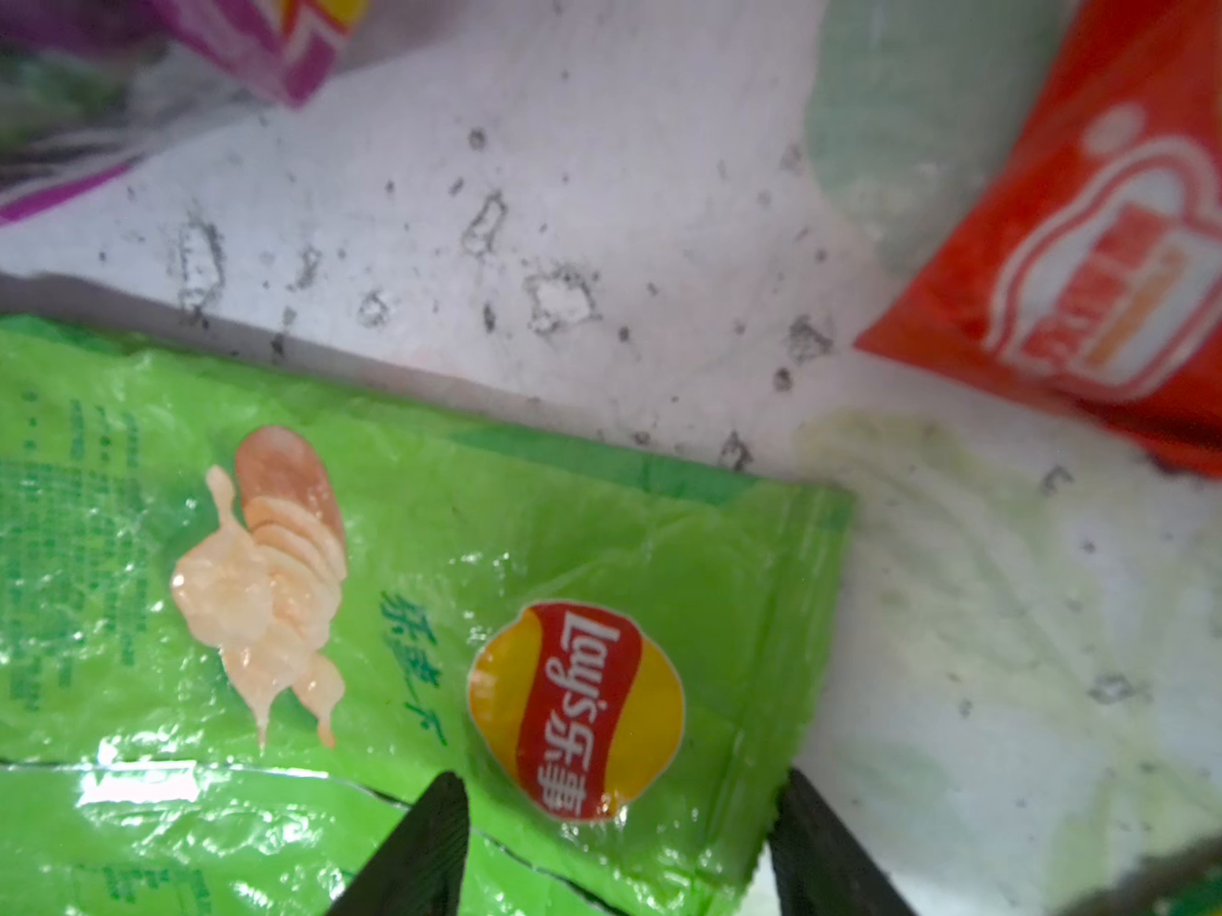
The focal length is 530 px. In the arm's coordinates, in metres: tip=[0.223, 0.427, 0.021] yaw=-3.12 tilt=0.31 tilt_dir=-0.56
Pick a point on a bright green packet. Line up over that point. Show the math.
Bright green packet: pixel (51, 434)
Where the gripper would land: (609, 803)
Offset right in the picture ≈ -0.101 m
Offset up in the picture ≈ 0.059 m
Picture right, in the arm's axes = (cos(yaw), sin(yaw)) = (cos(-3.12), sin(-3.12)) = (-1.000, -0.022)
Picture up, in the arm's axes = (-sin(yaw), cos(yaw)) = (0.022, -1.000)
Move = offset right * picture right + offset up * picture up = -0.101 * (-1.000, -0.022) + 0.059 * (0.022, -1.000) = (0.102, -0.057) m
Goal = tip + move = (0.223, 0.427) + (0.102, -0.057) = (0.325, 0.370) m
Length of the move = sqrt(0.102^2 + (-0.057)^2) = 0.117 m
Lined up to begin with (within 0.02 m)? 0.117 >= 0.02, so no
